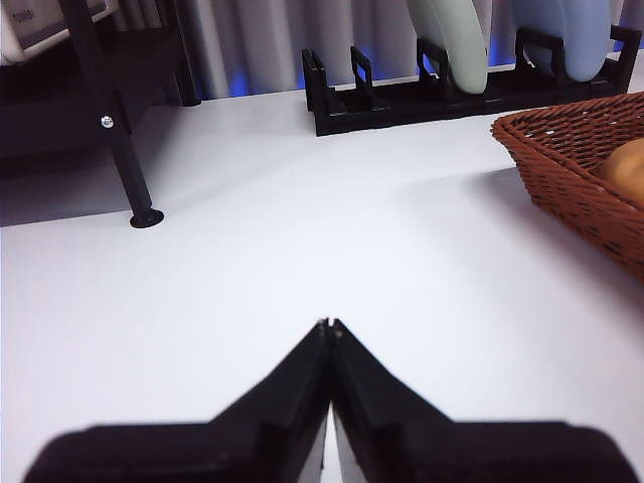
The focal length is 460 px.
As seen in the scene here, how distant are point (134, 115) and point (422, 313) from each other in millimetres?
288

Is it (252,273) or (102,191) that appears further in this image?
(102,191)

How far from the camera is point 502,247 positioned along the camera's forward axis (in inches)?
13.34

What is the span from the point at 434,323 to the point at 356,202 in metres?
0.164

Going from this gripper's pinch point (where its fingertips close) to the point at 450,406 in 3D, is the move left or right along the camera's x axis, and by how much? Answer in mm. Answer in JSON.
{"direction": "right", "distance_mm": 61}

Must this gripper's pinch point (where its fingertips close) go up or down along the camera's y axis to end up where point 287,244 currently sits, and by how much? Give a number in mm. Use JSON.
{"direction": "up", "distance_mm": 25}

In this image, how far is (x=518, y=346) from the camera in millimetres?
259

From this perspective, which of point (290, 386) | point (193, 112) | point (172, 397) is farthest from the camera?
point (193, 112)

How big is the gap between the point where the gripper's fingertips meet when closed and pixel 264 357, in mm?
144

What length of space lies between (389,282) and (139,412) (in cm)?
17.1

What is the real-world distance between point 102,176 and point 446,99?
41.0cm

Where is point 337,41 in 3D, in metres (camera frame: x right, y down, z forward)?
(0.012, -0.319, 0.728)

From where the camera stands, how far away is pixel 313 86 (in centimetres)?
53.5

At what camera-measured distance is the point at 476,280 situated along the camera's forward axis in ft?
1.017

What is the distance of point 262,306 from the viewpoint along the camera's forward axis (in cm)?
30.4

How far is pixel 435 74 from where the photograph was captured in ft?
2.059

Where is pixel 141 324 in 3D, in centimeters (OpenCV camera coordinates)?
(-12.2, 5.3, 29.7)

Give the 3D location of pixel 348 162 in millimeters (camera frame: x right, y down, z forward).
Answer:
(20, -86, 489)

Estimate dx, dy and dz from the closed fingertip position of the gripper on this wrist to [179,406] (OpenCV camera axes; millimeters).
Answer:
(-79, 60, 110)

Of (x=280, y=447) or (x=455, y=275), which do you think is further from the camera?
(x=455, y=275)

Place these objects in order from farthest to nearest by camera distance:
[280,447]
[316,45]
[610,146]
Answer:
[316,45] > [610,146] > [280,447]

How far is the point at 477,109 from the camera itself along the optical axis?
1.871ft

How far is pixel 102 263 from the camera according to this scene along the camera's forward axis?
36.1 cm

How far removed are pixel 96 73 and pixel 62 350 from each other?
0.195m

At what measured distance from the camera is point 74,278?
13.65 inches

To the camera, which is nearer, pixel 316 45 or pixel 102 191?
pixel 102 191

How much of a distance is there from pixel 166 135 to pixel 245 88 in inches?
8.36
